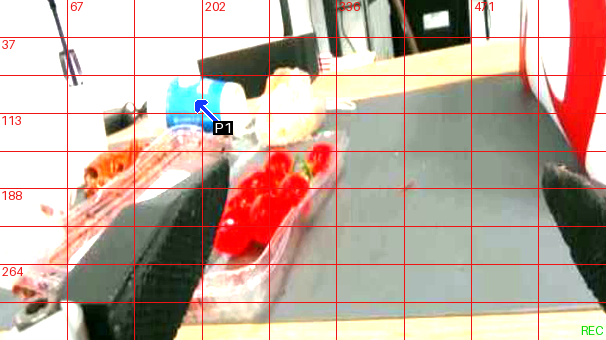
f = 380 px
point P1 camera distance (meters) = 0.543
